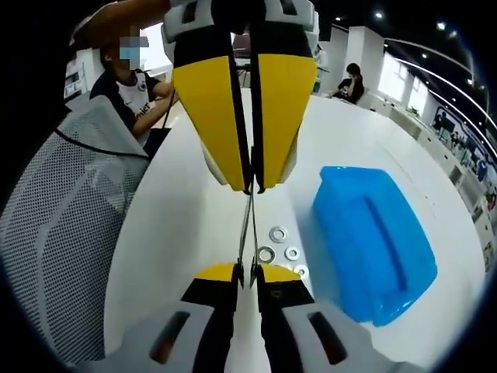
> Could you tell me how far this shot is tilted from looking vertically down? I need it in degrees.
45
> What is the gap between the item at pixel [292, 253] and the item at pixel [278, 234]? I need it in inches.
0.3
